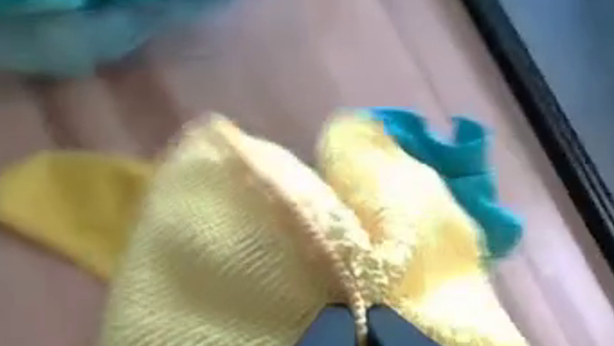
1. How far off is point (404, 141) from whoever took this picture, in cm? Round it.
39 cm.
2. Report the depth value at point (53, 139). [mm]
364 mm.
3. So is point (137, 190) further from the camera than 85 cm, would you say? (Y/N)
N.
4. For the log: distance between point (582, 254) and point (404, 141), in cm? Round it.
25 cm.
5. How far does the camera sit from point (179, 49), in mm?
432 mm.
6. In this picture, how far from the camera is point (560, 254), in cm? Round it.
51 cm.
